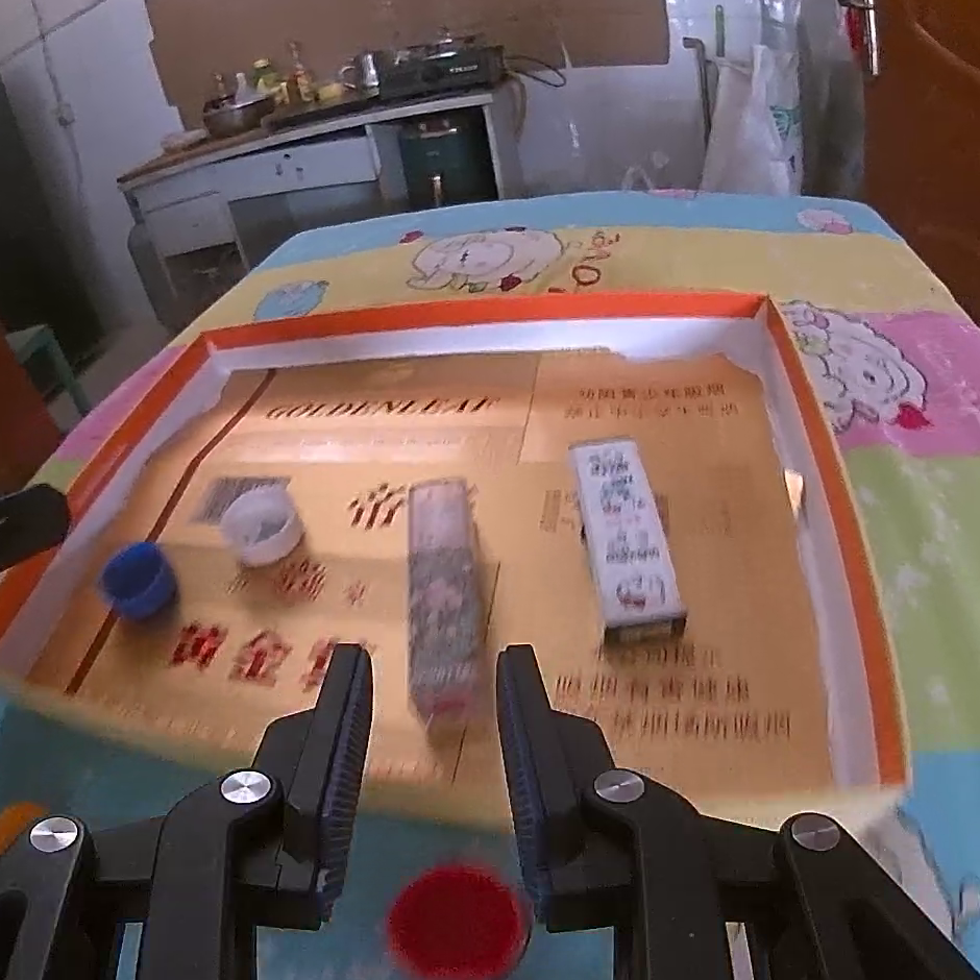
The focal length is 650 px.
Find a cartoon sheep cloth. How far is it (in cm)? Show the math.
Location: (511, 255)
Edge pixels: (417, 271), (563, 251)
Span in pixels = sqrt((563 - 417)**2 + (271 - 251)**2) = 147 px
Actual span ~ 10.1 cm
Distance = focal length * actual span / span in pixels = 650 * 10.1 / 147 = 44.7 cm
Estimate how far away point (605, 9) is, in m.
1.518
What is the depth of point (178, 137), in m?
1.795
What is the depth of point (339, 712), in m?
0.094
